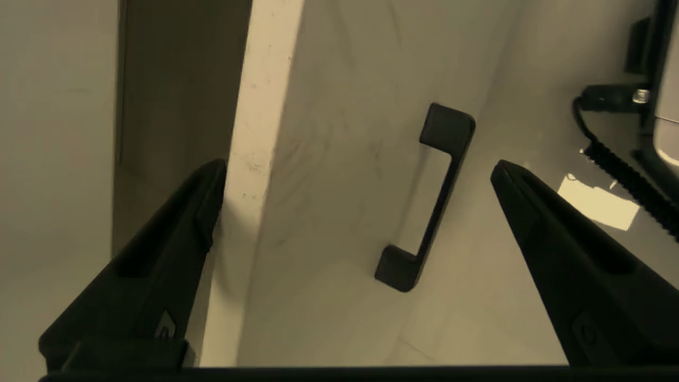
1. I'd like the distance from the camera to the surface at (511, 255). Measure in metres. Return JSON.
{"result_m": 0.553}
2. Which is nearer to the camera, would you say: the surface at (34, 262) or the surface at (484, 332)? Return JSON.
{"result": "surface at (34, 262)"}
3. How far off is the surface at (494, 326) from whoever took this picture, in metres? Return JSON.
{"result_m": 0.585}
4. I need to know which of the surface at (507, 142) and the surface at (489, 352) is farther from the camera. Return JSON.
{"result": "surface at (489, 352)"}
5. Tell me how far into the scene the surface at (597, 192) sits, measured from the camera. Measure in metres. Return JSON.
{"result_m": 0.466}
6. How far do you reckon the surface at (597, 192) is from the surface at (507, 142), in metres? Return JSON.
{"result_m": 0.132}
